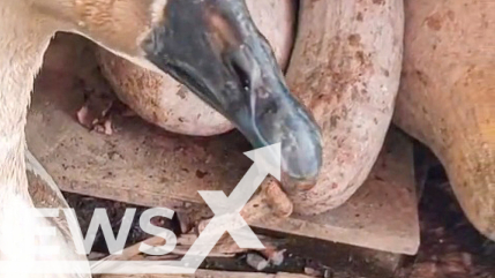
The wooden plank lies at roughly 75.8cm from the camera.
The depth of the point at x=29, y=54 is 55.2cm.
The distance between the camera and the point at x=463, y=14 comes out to 74.0cm.
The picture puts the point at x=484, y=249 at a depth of 77.4cm.
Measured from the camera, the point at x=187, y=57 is 51.0cm away.
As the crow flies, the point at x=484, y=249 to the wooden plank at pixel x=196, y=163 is 14.6cm.
